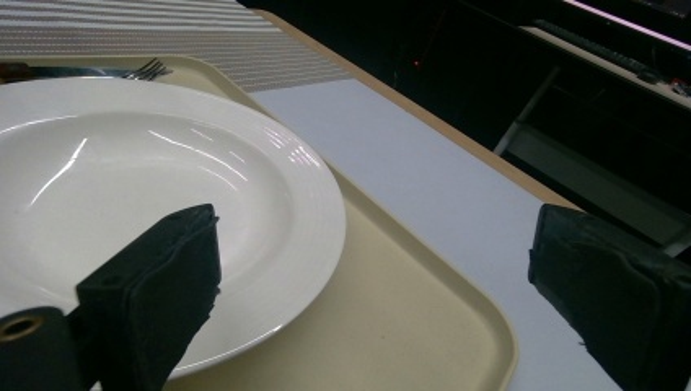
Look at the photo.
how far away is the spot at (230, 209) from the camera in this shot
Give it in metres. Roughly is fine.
That's 0.22 metres.
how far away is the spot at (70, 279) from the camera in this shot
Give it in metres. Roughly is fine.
That's 0.16 metres.
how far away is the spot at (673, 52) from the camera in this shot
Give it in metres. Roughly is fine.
That's 1.21 metres.
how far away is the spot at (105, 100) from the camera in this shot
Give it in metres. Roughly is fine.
That's 0.23 metres.
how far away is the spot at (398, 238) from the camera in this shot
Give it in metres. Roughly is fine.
That's 0.26 metres.
